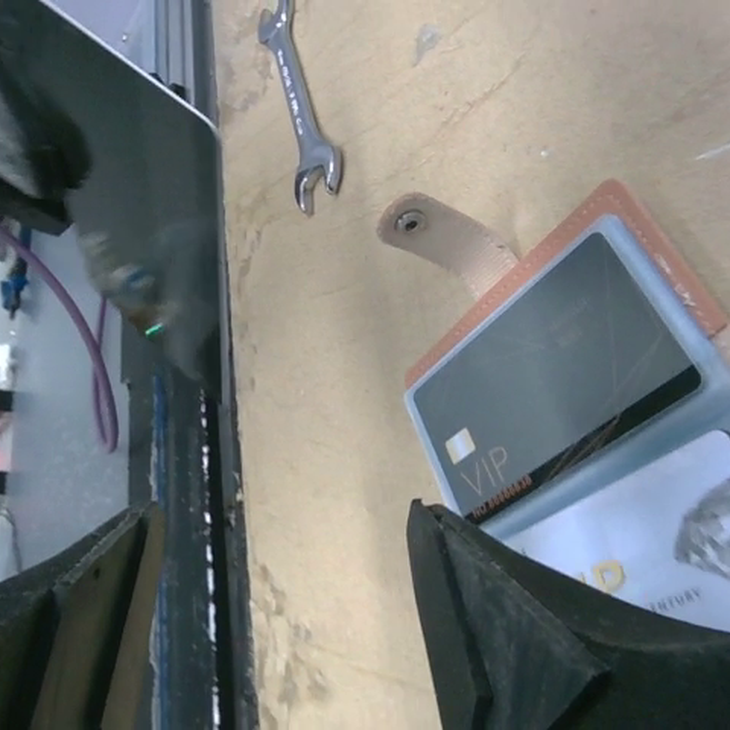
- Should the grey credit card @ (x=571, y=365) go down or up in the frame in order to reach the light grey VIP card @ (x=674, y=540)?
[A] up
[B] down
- B
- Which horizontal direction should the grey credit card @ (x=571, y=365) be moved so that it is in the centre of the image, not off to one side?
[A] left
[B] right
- A
